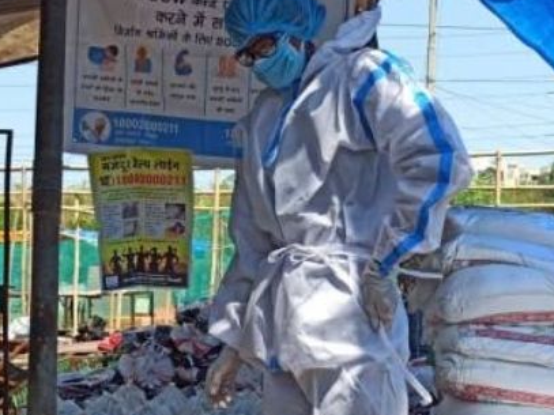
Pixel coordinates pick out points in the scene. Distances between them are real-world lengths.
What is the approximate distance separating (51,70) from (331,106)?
1.60 meters

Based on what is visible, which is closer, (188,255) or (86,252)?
(188,255)

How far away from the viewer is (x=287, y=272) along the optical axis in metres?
3.00

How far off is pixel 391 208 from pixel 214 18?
205 centimetres

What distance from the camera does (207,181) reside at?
17.1 meters

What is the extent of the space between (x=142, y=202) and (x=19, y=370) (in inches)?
122

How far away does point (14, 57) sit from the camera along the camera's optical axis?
723 cm

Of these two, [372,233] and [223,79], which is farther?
[223,79]

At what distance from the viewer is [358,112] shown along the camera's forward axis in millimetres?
2981

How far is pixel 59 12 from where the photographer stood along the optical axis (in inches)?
170

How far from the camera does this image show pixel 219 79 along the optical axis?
15.8 feet

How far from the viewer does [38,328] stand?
4205 mm

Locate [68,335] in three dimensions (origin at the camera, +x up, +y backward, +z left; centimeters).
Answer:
(-159, -1360, 258)

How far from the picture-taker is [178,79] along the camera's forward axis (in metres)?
4.75

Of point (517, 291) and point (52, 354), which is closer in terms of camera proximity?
point (517, 291)

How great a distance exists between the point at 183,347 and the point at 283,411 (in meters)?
3.76

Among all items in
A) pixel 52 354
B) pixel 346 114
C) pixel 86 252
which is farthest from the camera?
pixel 86 252

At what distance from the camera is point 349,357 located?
9.47 ft

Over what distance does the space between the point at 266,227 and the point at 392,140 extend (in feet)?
1.74

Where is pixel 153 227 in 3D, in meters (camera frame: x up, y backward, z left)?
(-0.09, -4.78, 0.54)

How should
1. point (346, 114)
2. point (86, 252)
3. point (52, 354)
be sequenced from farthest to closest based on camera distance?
1. point (86, 252)
2. point (52, 354)
3. point (346, 114)

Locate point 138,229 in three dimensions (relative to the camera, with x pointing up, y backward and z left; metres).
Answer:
(-0.10, -4.74, 0.60)

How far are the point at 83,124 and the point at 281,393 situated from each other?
1.87 meters
